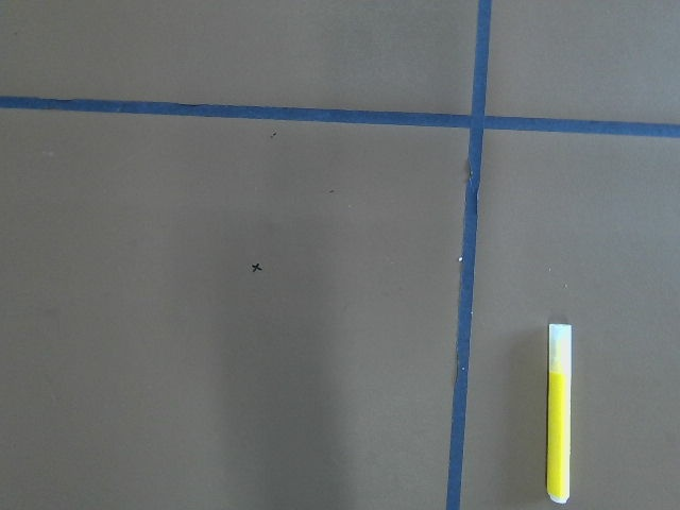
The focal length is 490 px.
Question: How far does the surface at <582, 194> sit from the surface at <87, 289>? Round it. Say it as you would aloud.
Answer: sixteen inches

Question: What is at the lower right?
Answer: It is a slim yellow stick with a pale whitish end, which looks like a pen or highlighter.

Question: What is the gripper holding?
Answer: No gripper is visible in the photo, and nothing appears to be held.

Question: Need depth of the yellow pen at <560, 426> from the camera. Round it. Say it as you would aloud.
Answer: fifteen inches

Question: depth from camera for the surface at <582, 194>
Round it. Say it as you would aloud.
Answer: fifteen inches

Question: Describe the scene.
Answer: The view looks down on a plain grey-brown surface crossed by two strips of blue tape, which meet toward the upper right. A slim yellow and whitish pen-like stick lies at the lower right. There is a small dark x-shaped mark left of the centre, along with a few tiny specks.

